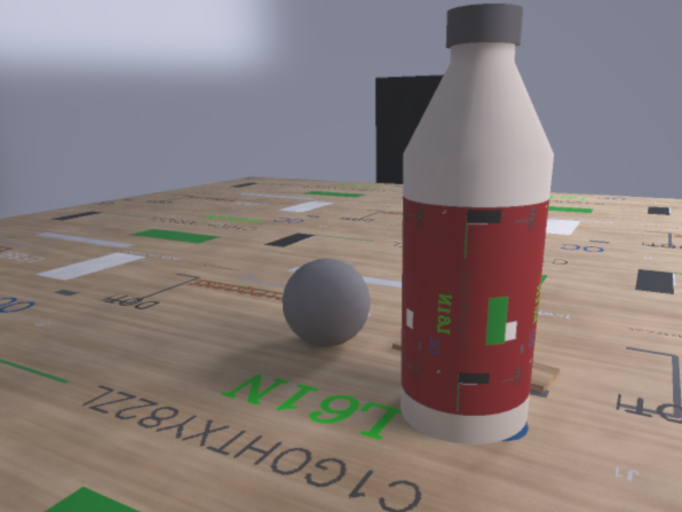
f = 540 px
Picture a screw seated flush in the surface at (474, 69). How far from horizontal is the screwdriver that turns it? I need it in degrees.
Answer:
28
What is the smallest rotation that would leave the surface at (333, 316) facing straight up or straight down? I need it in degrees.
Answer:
89
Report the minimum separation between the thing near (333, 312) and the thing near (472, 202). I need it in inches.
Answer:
2.1
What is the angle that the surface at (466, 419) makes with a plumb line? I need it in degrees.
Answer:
1
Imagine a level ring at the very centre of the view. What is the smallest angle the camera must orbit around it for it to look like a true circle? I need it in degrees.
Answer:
76
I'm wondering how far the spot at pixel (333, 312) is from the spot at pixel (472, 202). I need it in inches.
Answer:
5.3
